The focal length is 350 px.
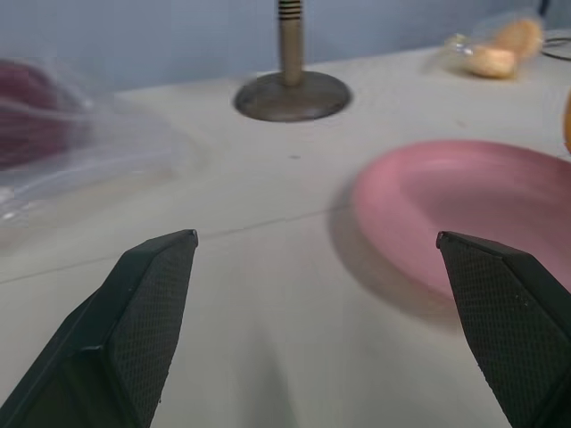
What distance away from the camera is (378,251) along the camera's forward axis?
9.60 inches

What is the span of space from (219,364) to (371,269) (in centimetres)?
11.2

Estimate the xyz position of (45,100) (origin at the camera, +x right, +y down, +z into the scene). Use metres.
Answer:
(-0.212, -0.101, 0.308)

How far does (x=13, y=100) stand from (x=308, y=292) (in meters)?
0.29

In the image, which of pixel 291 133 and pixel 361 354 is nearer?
pixel 361 354

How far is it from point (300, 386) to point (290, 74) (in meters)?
0.39

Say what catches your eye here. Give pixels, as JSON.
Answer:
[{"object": "plate", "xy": [464, 204]}]

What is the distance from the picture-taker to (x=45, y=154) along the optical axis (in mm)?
304

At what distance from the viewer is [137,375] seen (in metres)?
0.06

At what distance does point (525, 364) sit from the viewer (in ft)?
0.22

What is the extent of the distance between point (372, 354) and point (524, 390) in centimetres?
12.6

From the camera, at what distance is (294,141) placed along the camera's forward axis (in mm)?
387

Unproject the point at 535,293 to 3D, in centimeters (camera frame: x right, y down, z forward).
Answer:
(4.7, 1.5, 6.6)

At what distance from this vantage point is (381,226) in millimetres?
256

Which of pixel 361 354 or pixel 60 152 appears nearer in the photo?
pixel 361 354

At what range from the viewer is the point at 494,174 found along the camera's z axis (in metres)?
0.30

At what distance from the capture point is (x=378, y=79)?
0.53 m

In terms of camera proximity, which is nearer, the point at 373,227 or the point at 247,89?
the point at 373,227
